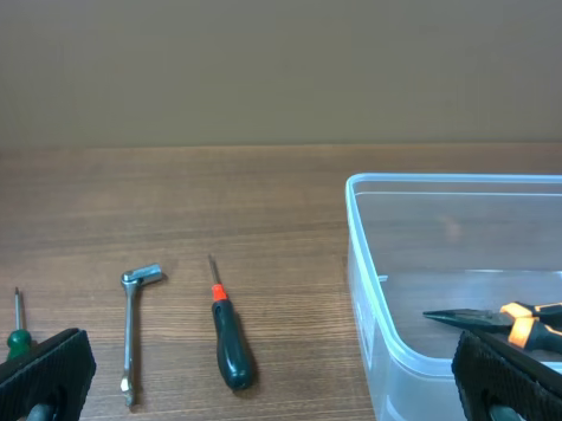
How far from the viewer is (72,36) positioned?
0.525 meters

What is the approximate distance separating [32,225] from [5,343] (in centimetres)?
17.6

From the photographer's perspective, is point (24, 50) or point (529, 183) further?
point (24, 50)

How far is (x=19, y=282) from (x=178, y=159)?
0.281 meters

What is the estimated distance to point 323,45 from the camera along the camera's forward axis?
547mm

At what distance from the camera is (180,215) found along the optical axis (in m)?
0.449

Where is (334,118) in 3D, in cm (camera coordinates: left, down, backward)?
(-8.4, -14.5, -60.8)

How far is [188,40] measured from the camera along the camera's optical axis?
0.535 meters

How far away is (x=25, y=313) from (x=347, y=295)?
277 millimetres

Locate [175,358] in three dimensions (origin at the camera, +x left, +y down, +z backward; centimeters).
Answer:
(7.9, 11.1, -28.5)

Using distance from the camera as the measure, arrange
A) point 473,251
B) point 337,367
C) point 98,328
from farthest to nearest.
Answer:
1. point 473,251
2. point 98,328
3. point 337,367

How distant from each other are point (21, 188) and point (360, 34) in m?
0.507

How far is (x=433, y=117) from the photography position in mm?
613

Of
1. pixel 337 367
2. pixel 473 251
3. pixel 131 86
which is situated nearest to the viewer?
pixel 337 367

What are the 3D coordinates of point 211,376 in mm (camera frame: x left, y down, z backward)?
(50, 119, -273)

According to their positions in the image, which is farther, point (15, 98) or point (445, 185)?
point (15, 98)

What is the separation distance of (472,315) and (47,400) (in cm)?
30.7

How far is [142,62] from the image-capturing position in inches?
21.59

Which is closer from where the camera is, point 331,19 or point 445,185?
point 445,185

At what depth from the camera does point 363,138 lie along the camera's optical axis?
628 mm

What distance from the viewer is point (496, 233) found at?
13.62 inches

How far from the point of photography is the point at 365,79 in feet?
1.889

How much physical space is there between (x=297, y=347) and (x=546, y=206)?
24.6 centimetres
